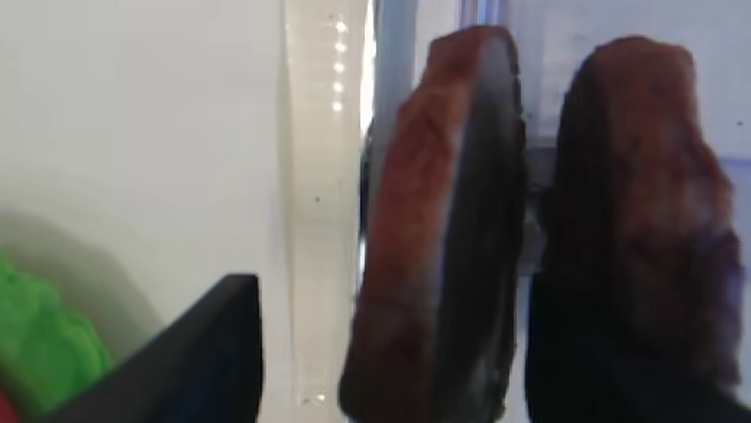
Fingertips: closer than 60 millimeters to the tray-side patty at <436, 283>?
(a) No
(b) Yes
(b) Yes
